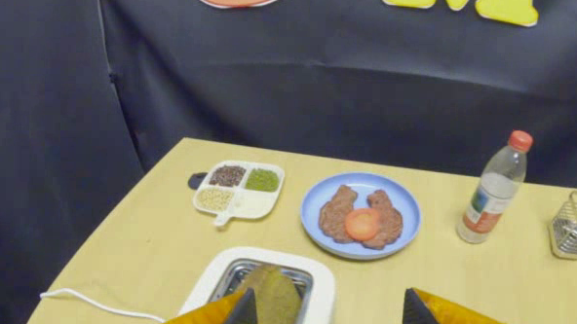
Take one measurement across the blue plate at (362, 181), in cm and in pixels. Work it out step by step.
Actual size ~ 19.8 cm
Opposite edges: (301, 216), (419, 216)
Size in pixels = 419 - 301 = 118 px
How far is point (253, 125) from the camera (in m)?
0.763
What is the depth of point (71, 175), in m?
0.617
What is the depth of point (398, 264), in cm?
44.7
